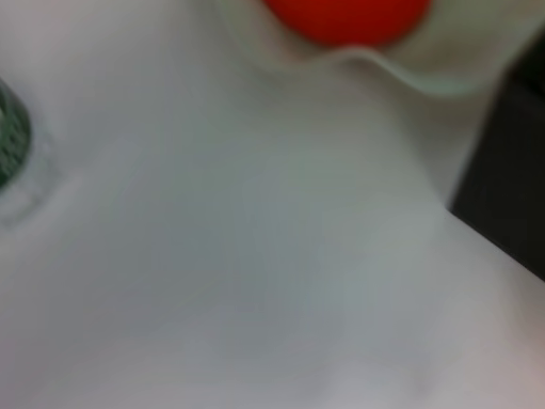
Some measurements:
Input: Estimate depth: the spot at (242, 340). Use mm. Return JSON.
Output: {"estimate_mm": 270}
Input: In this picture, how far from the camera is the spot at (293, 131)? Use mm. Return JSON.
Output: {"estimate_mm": 300}
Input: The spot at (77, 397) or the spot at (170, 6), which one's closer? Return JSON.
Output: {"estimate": "spot at (77, 397)"}
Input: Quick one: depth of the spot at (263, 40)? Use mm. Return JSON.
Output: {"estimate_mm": 270}
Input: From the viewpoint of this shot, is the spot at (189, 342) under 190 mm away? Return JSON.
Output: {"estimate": false}
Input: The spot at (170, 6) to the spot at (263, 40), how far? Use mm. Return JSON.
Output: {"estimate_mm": 83}
